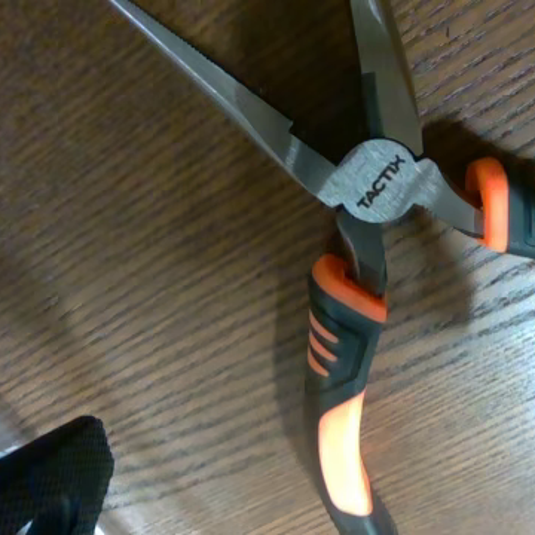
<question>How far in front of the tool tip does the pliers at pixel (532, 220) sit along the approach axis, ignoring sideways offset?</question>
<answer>16 mm</answer>
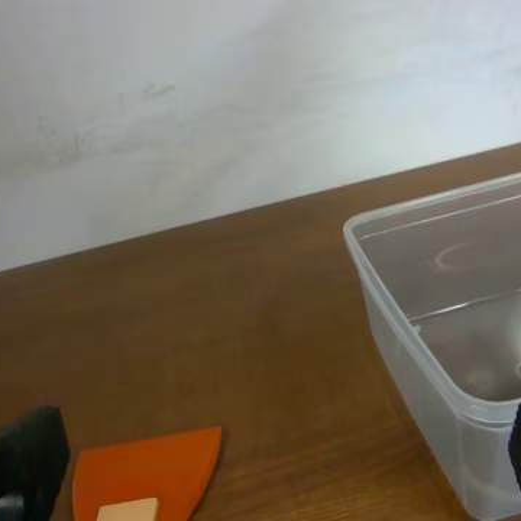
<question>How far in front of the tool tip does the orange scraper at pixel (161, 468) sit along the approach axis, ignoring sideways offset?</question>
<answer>134 mm</answer>
